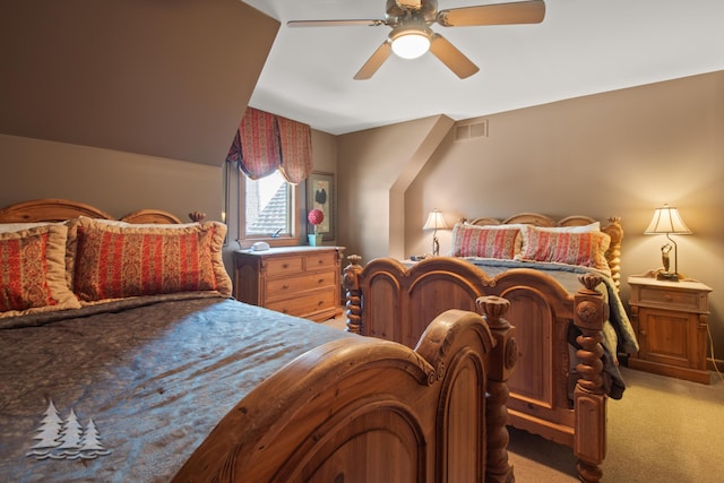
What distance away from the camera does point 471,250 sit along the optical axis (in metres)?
3.28

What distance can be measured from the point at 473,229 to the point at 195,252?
2597 mm

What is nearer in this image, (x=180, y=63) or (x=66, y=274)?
(x=66, y=274)

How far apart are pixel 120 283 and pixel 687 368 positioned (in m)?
3.79

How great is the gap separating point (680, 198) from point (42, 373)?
164 inches

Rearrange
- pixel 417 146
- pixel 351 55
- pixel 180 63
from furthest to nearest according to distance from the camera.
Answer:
1. pixel 417 146
2. pixel 351 55
3. pixel 180 63

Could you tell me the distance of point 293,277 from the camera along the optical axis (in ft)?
11.6

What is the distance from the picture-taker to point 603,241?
277 cm

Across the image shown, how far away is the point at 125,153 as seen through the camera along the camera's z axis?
7.07 ft

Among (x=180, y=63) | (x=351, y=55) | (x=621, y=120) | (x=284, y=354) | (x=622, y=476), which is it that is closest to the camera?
(x=284, y=354)

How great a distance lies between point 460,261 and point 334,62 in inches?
73.7

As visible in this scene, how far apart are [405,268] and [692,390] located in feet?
7.47

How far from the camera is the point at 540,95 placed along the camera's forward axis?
130 inches

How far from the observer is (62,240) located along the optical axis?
1528mm

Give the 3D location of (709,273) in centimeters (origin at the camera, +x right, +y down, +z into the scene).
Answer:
(288, 26, 276)

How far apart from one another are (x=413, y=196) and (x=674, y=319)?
9.32ft

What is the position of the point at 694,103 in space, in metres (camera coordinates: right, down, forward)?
(2.81, -1.17, 2.83)

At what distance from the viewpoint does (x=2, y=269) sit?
1.32 m

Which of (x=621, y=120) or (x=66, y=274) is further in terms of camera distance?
(x=621, y=120)

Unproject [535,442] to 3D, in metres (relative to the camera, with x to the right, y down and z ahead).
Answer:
(0.93, 1.08, 1.80)

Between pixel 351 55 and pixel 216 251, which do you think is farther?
pixel 351 55

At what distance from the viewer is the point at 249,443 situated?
13.6 inches

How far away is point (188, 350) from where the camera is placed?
1060 mm
